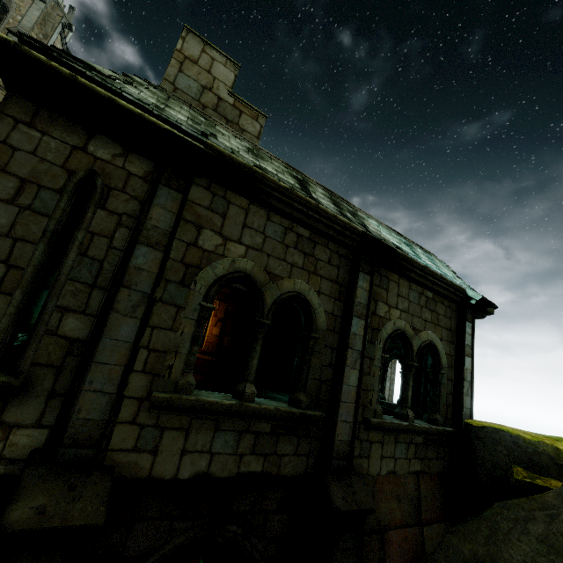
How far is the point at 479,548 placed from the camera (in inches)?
175

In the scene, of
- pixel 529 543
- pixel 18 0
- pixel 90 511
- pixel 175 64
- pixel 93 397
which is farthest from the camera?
pixel 18 0

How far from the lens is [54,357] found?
123 inches

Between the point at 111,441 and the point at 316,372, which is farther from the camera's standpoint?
the point at 316,372

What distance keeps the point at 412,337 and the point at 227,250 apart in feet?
15.0

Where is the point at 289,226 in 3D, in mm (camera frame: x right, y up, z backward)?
(145, 952, -4875)

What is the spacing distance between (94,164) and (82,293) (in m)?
1.64

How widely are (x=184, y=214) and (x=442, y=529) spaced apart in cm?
783

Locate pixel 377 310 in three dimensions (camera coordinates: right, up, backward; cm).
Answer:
(197, -59, -577)

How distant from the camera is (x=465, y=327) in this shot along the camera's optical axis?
7109 millimetres

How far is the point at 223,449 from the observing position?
3826mm

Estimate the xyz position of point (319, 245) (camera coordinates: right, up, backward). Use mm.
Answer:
(703, 654, -5168)

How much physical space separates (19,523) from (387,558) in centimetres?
546

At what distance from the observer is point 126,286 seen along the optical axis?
11.4 feet

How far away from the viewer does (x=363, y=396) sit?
5.28 meters

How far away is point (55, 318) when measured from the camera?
317 cm

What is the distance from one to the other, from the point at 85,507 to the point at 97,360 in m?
1.41

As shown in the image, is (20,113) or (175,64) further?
(175,64)

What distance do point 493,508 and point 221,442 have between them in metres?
4.70

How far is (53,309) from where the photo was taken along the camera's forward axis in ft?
10.4

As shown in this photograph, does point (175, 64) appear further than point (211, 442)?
Yes

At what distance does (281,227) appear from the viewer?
15.7 ft

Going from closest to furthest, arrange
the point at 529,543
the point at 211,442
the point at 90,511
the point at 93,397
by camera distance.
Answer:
the point at 90,511, the point at 93,397, the point at 211,442, the point at 529,543
